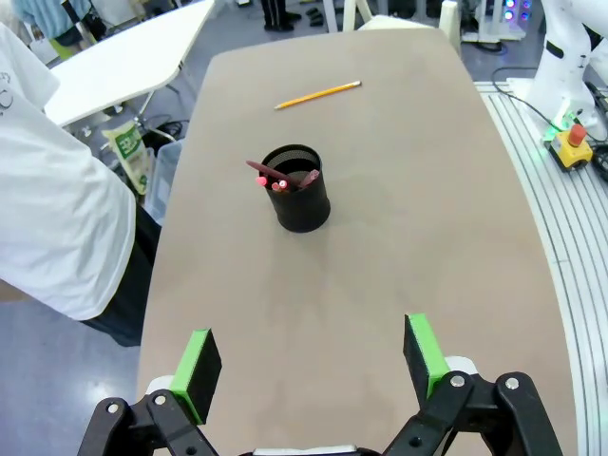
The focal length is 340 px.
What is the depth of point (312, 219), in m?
0.483
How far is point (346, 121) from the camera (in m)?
0.603
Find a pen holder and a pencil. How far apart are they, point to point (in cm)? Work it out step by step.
Pen holder: pixel (303, 196), depth ≈ 42.9 cm
Pencil: pixel (319, 93), depth ≈ 64.5 cm
Offset across the image ≈ 23.5 cm
Depth offset = 64.5 - 42.9 = 21.6 cm
Total distance = √(offset across the image² + depth offset²) = √(23.5² + 21.6²) = 31.9 cm
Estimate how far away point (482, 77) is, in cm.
185.0
